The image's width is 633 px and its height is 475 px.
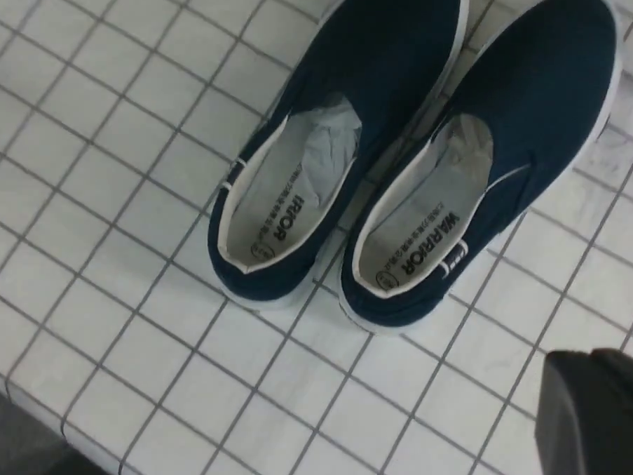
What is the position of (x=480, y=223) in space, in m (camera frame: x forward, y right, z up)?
(0.393, 0.102, 0.009)

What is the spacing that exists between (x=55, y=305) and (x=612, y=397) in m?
0.42

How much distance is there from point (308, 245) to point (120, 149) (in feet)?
0.60

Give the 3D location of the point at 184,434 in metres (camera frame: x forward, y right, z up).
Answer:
(0.417, -0.086, -0.129)

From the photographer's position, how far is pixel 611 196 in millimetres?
442

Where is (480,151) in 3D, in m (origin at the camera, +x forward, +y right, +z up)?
(0.392, 0.101, 0.053)

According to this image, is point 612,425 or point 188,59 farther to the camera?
point 188,59

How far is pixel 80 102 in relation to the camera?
1.592 ft

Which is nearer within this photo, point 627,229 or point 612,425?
point 612,425

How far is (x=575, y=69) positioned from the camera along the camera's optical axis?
0.40 meters

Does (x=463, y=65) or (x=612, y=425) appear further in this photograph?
(x=463, y=65)

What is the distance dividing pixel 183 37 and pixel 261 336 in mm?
236

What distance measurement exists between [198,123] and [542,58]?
0.795 ft

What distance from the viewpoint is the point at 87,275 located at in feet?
1.48

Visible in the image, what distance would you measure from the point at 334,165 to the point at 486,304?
0.467 ft

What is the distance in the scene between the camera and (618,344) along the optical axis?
417mm

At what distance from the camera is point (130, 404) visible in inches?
16.70

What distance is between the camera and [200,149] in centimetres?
46.9

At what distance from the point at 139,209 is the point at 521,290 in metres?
0.27

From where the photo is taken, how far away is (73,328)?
44.1 cm

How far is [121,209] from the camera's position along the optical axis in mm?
461
